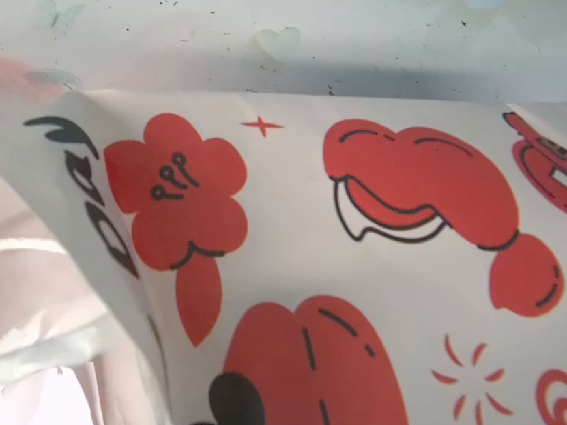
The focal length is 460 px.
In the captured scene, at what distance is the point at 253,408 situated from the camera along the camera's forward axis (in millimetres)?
114

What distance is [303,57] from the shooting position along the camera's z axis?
14.41 inches

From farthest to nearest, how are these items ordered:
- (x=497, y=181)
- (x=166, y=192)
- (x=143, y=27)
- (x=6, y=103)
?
(x=143, y=27)
(x=6, y=103)
(x=497, y=181)
(x=166, y=192)

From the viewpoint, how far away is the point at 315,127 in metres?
0.171

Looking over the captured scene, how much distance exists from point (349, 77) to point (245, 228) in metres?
0.249

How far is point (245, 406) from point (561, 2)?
40.1 cm

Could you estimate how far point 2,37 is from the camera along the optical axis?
13.86 inches

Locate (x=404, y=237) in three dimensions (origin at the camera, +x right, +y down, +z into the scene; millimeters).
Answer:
(35, 7, 157)

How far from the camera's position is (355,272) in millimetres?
145

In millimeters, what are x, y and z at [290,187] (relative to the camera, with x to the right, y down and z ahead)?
(1, -8, 153)

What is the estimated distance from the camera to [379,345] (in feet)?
0.446

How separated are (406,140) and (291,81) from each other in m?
0.193

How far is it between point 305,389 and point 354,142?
0.083 m

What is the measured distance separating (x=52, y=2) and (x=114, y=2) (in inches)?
2.30

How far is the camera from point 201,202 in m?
0.139

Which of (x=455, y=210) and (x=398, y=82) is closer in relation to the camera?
(x=455, y=210)

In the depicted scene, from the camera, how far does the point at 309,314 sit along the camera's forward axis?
0.133 metres

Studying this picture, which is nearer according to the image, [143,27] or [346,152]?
[346,152]

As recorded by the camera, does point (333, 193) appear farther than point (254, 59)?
No

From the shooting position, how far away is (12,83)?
0.337 m

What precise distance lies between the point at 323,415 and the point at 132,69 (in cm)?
30.4

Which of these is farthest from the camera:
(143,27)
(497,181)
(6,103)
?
(143,27)

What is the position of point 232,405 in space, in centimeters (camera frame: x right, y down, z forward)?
(-1.3, 4.3, 11.2)
